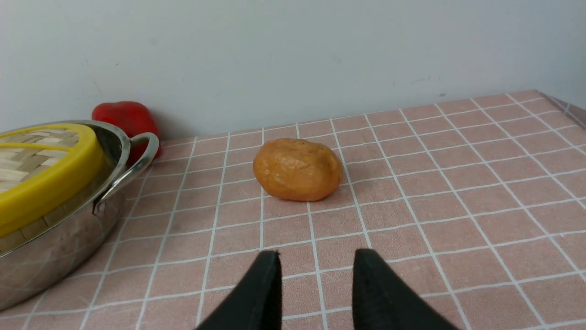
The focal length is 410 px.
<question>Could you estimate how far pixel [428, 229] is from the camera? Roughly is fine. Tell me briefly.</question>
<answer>The z-distance from the camera to pixel [428, 229] is 33 centimeters.</answer>
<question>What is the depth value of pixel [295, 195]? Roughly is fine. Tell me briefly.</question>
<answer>The photo places pixel [295, 195] at a depth of 37 centimeters.</answer>
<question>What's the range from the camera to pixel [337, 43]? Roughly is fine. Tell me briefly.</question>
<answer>Pixel [337, 43] is at a depth of 48 centimeters.</answer>
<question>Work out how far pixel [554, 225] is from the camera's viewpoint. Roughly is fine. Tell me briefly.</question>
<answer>Measured from the camera, pixel [554, 225] is 31 centimeters away.</answer>
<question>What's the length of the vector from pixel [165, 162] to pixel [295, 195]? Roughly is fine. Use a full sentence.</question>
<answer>Measured in 3D, the distance from pixel [165, 162] to pixel [295, 195] is 19 centimeters.</answer>
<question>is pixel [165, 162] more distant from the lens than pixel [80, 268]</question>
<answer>Yes</answer>
